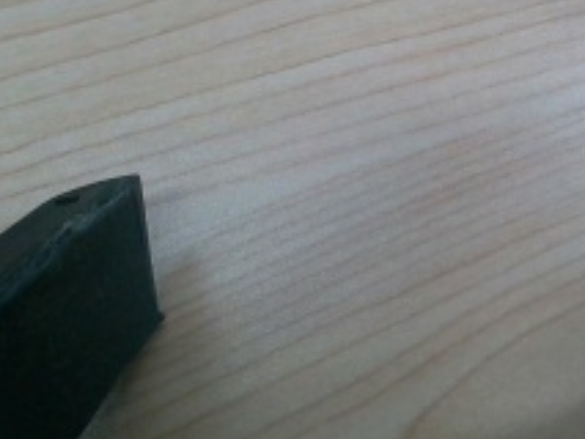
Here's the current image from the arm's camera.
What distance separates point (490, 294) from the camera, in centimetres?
I'd say 9.6 cm.
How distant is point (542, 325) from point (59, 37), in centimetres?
Just about 10.7 cm.
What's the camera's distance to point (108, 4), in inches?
Close to 5.0 in.
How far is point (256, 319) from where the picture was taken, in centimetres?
The depth is 10.0 cm.
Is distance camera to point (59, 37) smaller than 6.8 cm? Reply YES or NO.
NO.
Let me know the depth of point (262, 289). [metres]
That's 0.101 m.
